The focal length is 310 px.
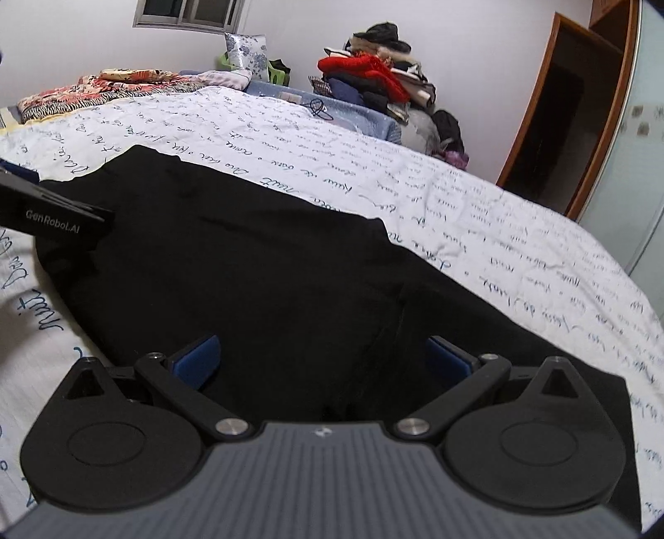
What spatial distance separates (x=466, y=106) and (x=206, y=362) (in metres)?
2.830

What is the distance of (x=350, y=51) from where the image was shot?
209.0 cm

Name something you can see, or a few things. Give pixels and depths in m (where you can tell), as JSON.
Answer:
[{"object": "pants", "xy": [257, 265], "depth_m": 0.203}, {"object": "wardrobe", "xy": [648, 137]}]

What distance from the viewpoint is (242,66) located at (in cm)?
213.3

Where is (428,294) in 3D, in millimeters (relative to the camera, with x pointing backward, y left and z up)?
(-225, -75, -19)

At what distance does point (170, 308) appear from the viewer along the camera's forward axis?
6.07 inches

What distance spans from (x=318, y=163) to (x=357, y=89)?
6.103ft

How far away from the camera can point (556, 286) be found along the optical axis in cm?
31.5

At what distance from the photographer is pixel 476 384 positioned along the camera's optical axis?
0.223 ft

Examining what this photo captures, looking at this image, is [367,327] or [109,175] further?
[109,175]

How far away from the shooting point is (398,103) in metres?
2.050

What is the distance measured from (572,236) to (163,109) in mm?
951

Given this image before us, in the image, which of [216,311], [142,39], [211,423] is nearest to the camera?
[211,423]

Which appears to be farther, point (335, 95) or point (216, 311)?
point (335, 95)

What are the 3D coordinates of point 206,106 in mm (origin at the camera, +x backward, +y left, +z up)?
(-611, 291, 385)

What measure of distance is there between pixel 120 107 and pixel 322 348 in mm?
764

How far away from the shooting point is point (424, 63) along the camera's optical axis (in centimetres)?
215.1

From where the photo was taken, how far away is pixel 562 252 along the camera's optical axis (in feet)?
1.389
